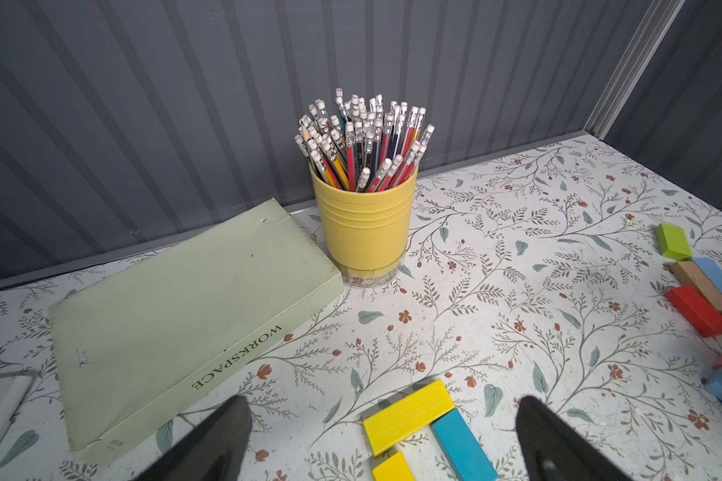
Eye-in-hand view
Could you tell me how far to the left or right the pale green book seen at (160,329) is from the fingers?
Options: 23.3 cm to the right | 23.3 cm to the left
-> 23.3 cm to the left
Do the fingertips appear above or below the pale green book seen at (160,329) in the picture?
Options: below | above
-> below
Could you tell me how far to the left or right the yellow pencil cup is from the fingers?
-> 1.8 cm to the left
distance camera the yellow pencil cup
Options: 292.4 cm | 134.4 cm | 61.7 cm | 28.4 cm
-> 28.4 cm
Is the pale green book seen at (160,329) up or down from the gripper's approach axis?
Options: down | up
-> down
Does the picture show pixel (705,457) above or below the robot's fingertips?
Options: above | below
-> below
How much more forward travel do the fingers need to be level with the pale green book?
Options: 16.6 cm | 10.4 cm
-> 16.6 cm
